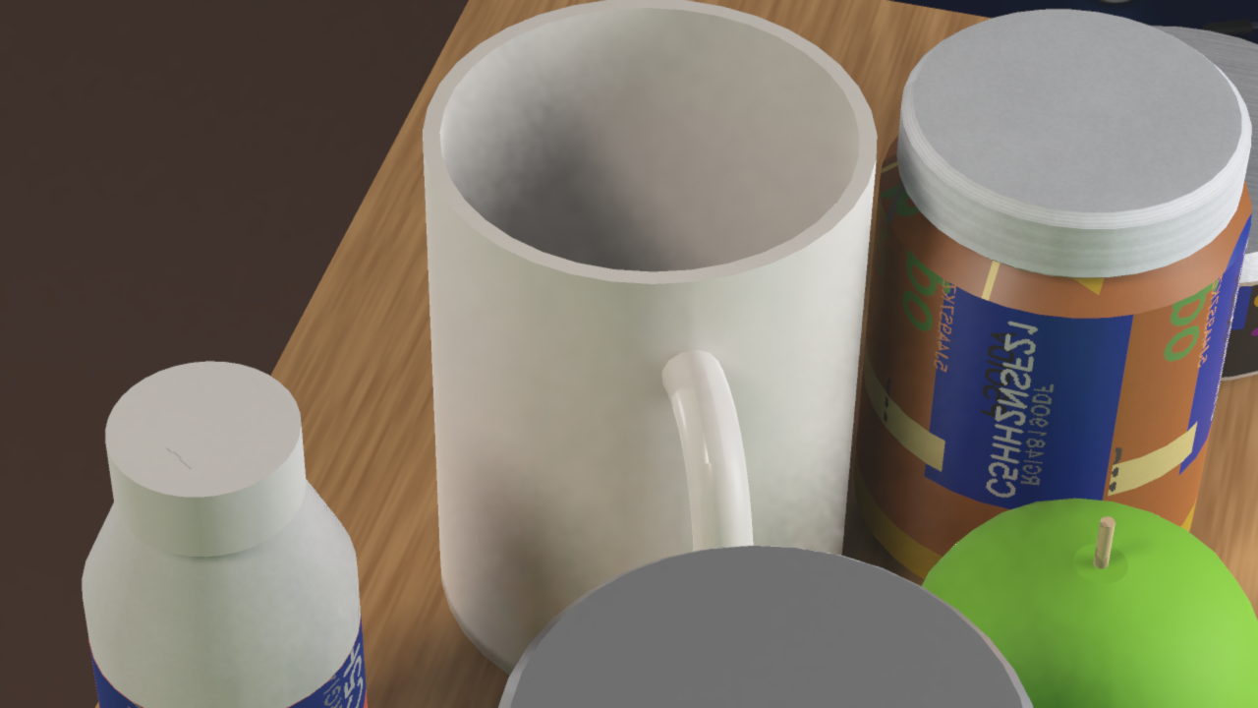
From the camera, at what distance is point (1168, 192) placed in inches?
20.78

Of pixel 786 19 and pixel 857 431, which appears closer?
pixel 857 431

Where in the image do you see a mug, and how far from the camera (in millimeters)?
(633, 352), 511 millimeters

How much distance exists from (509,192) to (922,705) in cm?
18.1

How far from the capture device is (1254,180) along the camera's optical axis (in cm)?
63.4

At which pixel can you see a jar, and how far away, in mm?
[1049,277], 534 mm

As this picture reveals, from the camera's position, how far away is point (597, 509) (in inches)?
21.17

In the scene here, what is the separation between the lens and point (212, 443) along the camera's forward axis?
0.471 metres

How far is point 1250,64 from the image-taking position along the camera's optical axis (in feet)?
2.176

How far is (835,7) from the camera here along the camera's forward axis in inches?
28.95

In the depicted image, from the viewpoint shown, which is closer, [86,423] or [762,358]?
[762,358]

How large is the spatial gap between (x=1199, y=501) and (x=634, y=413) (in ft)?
0.488

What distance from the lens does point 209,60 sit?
8.659ft

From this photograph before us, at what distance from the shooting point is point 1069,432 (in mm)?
553

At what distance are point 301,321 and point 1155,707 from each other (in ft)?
0.726

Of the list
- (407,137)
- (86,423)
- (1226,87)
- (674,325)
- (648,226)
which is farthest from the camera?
(86,423)

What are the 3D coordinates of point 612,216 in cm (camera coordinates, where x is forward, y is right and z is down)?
(58.9, -0.3, -2.6)

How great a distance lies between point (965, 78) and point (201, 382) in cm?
15.5

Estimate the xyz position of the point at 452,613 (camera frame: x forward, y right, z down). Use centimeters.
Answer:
(59.0, -3.4, 5.0)
